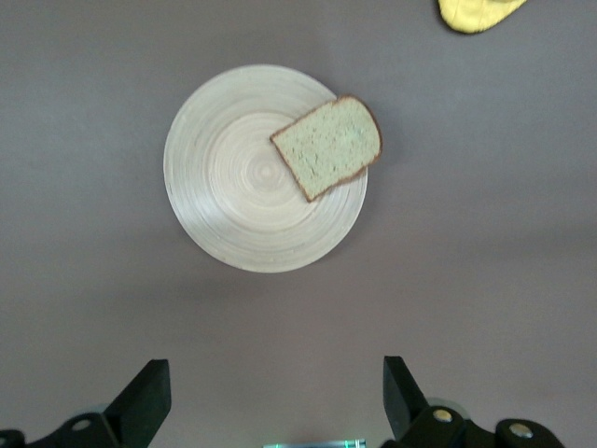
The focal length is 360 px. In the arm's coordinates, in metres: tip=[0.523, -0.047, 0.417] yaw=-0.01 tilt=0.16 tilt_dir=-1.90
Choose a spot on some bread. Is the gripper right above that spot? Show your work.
Bread: at (328, 147)
Spot straight below the gripper: (307, 205)
Gap right in the image ≈ 0.032 m
Gap up in the image ≈ 0.089 m
Image right, in the arm's axes = (cos(yaw), sin(yaw)) = (cos(-0.01), sin(-0.01)) = (1.000, -0.010)
Image up, in the arm's axes = (-sin(yaw), cos(yaw)) = (0.010, 1.000)
Move = gap right × image right + gap up × image up = 0.032 × (1.000, -0.010) + 0.089 × (0.010, 1.000) = (0.033, 0.089) m
Target = tip + move = (0.523, -0.047) + (0.033, 0.089) = (0.556, 0.042) m
Length of the move = √(0.033² + 0.089²) = 0.095 m
Lined up (within 0.02 m)? 0.095 ≥ 0.02, so no
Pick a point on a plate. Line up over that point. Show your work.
Plate: at (233, 196)
Spot straight below the gripper: (307, 205)
Gap right in the image ≈ -0.116 m
Gap up in the image ≈ 0.016 m
Image right, in the arm's axes = (cos(yaw), sin(yaw)) = (cos(-0.01), sin(-0.01)) = (1.000, -0.010)
Image up, in the arm's axes = (-sin(yaw), cos(yaw)) = (0.010, 1.000)
Move = gap right × image right + gap up × image up = -0.116 × (1.000, -0.010) + 0.016 × (0.010, 1.000) = (-0.116, 0.017) m
Target = tip + move = (0.523, -0.047) + (-0.116, 0.017) = (0.407, -0.030) m
Length of the move = √((-0.116)² + 0.017²) = 0.117 m
Already lined up (within 0.02 m)? 0.117 ≥ 0.02, so no
